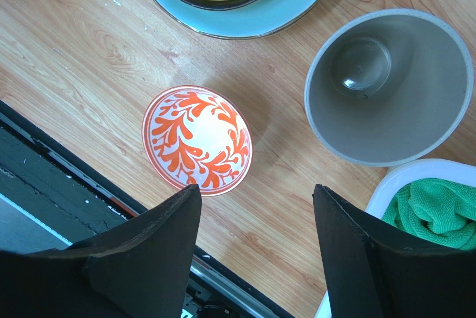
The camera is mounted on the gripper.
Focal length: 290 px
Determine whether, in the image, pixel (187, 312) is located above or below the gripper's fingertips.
Pixel (187, 312) appears below the gripper's fingertips in the image.
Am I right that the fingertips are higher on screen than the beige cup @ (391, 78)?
No.
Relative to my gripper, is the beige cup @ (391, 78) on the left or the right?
The answer is right.
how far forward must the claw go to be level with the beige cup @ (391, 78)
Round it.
The beige cup @ (391, 78): 14cm.
